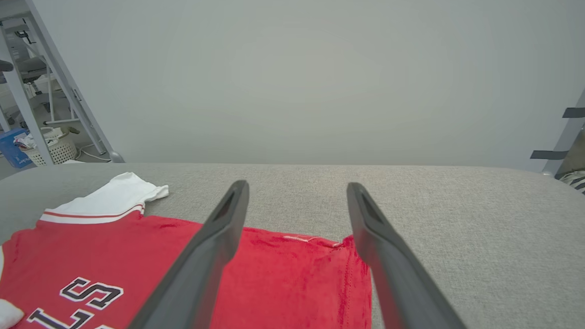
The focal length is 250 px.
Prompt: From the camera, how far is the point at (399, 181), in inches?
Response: Approx. 14.1 in.

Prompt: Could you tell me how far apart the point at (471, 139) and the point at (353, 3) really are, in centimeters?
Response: Approx. 36.4 cm.

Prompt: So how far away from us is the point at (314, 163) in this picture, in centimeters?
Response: Approx. 64.4 cm.

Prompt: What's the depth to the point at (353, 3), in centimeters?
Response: Approx. 43.0 cm.

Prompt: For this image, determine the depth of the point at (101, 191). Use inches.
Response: Approx. 15.3 in.

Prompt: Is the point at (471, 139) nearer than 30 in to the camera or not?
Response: Yes.

